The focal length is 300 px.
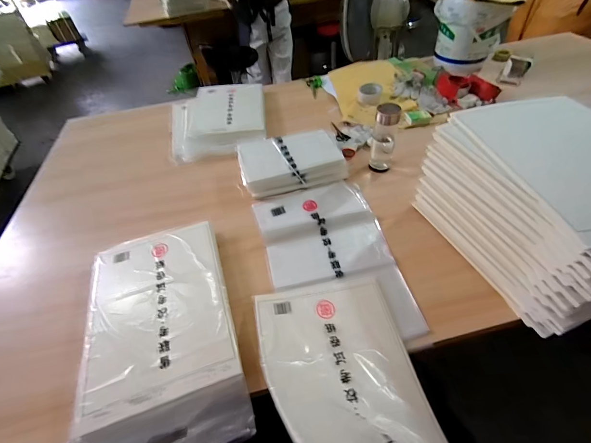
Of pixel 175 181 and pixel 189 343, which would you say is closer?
pixel 189 343

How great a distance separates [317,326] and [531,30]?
7.500ft

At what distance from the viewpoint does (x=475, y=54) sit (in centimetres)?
120.3

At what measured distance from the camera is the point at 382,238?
718 millimetres

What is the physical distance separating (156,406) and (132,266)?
0.301m

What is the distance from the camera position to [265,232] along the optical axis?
75.8cm

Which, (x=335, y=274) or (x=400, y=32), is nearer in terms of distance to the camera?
(x=335, y=274)

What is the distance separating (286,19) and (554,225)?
2.151 m

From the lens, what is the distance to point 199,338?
1.802 ft

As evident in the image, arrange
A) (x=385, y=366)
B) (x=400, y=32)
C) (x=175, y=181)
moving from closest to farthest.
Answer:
(x=385, y=366) < (x=175, y=181) < (x=400, y=32)

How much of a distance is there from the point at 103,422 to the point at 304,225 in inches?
21.37

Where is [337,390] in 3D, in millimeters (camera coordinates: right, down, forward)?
(67, 273, 483)

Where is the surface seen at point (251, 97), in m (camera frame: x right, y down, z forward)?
(-0.173, -0.482, 1.139)

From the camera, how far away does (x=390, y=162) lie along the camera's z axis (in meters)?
0.894

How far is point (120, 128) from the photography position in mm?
1006

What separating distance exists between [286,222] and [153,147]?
0.566m

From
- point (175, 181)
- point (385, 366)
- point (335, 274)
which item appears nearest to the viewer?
point (385, 366)

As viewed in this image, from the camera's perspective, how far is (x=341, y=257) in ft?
2.286

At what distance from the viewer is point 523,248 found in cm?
51.4

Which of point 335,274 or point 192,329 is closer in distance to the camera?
point 192,329

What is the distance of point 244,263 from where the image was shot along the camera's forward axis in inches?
27.38

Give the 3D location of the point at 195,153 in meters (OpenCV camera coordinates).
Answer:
(-0.337, -0.228, 0.983)

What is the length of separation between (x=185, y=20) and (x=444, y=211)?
7.979ft
